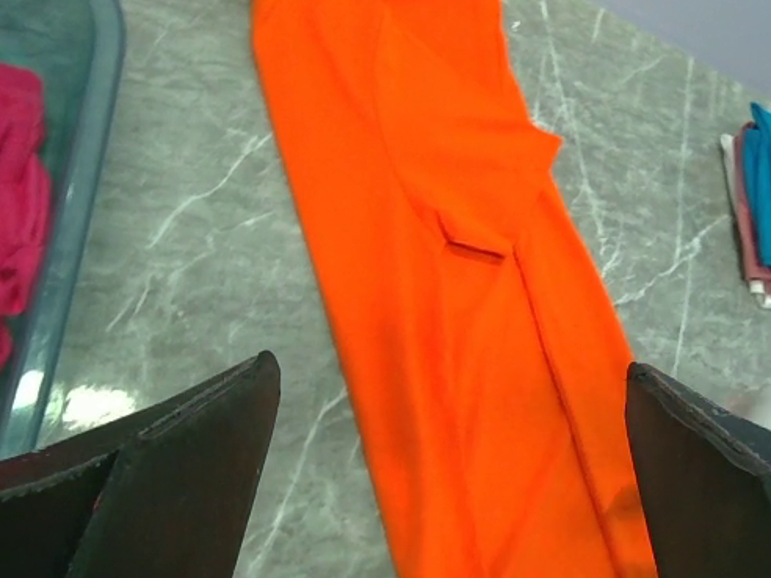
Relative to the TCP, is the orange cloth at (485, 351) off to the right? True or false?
True.
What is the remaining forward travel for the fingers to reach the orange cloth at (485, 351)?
18.8 centimeters.
